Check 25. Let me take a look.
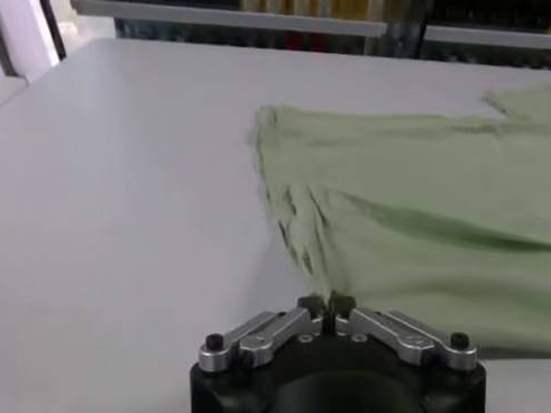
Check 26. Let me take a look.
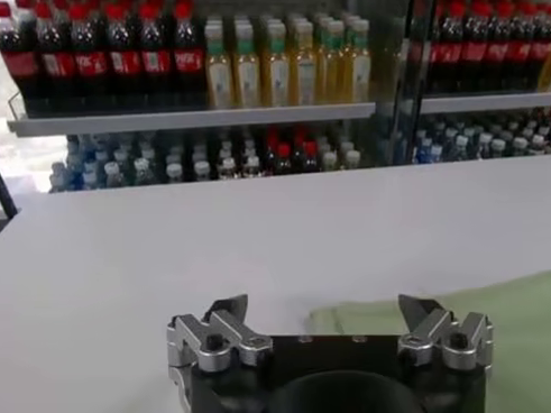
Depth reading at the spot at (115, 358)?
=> 0.254 meters
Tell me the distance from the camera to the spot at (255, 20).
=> 0.967 meters
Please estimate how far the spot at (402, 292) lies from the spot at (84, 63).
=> 0.860 meters
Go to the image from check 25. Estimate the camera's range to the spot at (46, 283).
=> 0.259 meters
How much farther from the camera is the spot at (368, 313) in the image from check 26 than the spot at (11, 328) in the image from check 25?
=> 0.045 meters
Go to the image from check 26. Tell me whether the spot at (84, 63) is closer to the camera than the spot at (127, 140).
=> yes
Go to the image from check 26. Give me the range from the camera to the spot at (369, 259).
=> 0.331 meters
